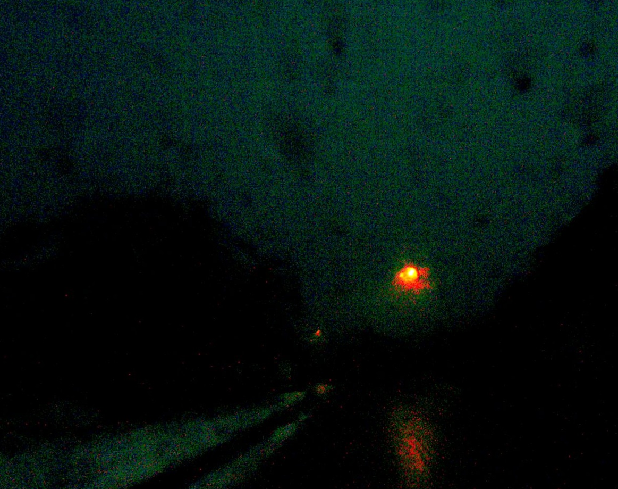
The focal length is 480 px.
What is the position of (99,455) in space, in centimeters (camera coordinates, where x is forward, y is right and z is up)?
(921, -404, -411)

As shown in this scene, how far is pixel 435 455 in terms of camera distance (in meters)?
7.79

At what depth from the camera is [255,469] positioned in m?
7.08

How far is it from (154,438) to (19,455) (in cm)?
365

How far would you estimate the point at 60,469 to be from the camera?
8.10m

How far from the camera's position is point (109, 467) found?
7488 mm

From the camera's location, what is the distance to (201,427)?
477 inches

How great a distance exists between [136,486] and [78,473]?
60.3 inches

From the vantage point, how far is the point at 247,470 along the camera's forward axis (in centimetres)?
697

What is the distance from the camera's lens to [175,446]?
904 cm

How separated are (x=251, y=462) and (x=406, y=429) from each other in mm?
5194

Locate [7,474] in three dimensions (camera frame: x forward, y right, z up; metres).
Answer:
(8.19, -5.06, -3.93)

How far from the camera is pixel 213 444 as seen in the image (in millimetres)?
9304

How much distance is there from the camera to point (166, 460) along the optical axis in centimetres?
778

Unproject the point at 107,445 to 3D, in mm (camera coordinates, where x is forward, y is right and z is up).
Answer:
(11323, -4767, -4800)
